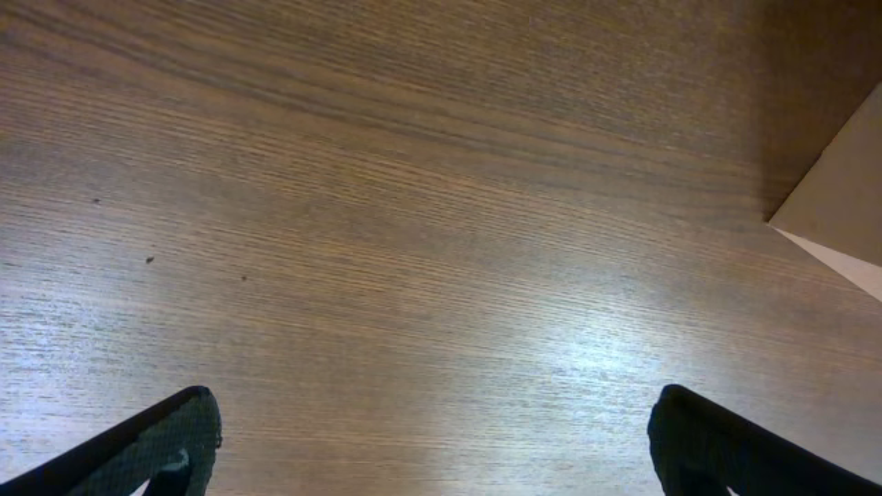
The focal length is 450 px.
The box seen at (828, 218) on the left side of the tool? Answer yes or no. No.
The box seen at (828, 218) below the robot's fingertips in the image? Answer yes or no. No.
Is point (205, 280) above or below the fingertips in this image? Above.
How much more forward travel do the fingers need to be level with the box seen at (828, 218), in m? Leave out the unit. 0.143
